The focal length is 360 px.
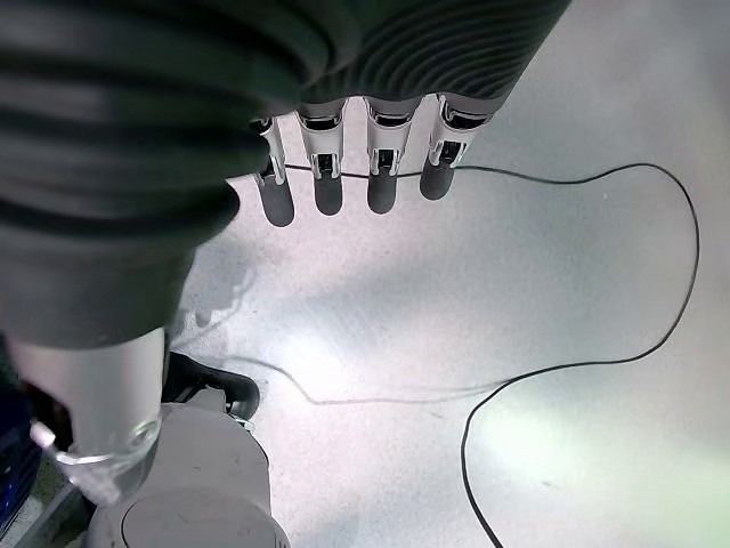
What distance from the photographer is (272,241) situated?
53.5 centimetres

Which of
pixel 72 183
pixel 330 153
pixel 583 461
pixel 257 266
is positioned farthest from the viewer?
pixel 583 461

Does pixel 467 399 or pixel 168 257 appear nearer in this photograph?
pixel 168 257

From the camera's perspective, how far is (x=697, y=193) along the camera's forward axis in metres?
0.840

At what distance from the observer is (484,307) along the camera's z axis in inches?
24.89

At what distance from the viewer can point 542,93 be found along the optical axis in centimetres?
70.5

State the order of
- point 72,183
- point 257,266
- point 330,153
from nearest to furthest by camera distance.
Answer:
point 72,183, point 330,153, point 257,266

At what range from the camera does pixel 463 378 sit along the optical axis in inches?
24.03

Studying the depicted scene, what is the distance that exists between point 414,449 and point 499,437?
16.0 centimetres

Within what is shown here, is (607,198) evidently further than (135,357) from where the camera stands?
Yes

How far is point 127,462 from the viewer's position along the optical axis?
0.252 ft

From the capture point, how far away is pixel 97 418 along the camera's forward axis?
65 mm

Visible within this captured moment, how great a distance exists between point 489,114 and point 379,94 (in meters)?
0.047

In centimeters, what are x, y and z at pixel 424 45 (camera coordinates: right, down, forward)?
(1.5, -4.9, 7.2)

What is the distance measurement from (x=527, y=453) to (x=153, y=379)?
0.722 m

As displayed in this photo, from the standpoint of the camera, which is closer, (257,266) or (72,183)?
(72,183)

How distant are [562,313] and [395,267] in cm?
34.9

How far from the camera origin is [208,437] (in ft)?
0.805

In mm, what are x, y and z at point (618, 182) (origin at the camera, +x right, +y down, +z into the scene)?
(566, -226, 754)

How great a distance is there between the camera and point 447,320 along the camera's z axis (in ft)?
1.999

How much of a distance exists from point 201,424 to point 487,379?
1.654 feet

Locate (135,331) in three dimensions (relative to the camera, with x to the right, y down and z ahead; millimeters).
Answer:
(-34, 7, 59)

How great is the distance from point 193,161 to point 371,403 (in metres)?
0.552
